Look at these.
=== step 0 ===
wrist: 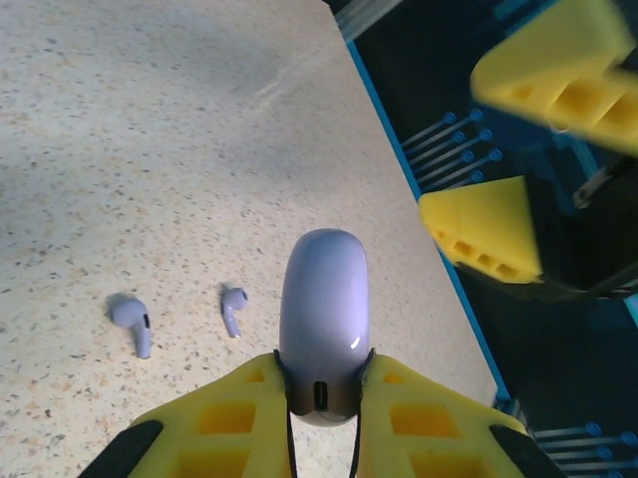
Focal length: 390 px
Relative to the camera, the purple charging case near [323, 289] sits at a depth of 3.2 inches.
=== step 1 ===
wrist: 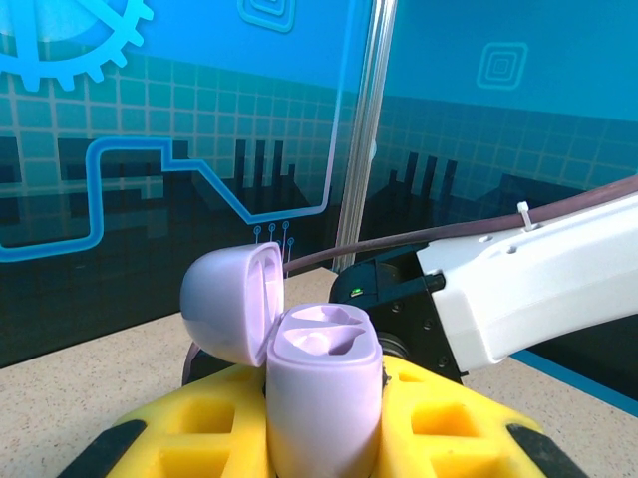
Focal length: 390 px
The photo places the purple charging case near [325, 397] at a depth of 2.3 inches.
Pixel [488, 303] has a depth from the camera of 7.0 inches.
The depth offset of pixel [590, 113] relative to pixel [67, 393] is 4.8 inches.
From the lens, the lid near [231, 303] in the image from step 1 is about 2.4 inches away.
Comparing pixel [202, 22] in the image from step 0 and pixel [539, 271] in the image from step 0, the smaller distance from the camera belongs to pixel [539, 271] in the image from step 0.
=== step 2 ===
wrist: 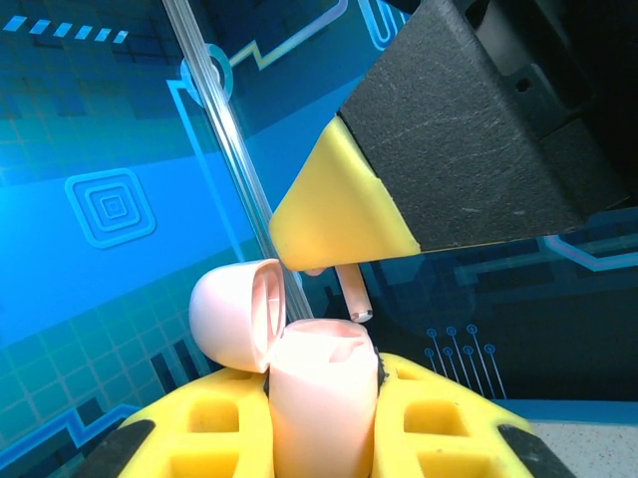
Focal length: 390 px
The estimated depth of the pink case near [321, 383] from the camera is 2.4 inches.
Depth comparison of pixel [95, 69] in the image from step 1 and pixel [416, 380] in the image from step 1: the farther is pixel [95, 69] in the image from step 1.
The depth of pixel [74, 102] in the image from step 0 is 9.3 inches.
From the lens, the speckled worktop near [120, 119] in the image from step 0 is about 10.1 inches away.
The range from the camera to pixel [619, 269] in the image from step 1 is 6.8 inches.
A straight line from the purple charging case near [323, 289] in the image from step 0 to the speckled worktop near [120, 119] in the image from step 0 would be 9.4 inches long.
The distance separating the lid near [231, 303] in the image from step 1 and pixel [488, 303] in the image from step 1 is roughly 5.9 inches.
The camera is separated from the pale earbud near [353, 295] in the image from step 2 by 4.0 inches.
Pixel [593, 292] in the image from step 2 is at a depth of 21.6 inches.
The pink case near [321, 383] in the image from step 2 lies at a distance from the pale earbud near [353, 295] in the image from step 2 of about 1.6 inches.
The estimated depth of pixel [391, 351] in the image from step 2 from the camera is 30.2 inches.
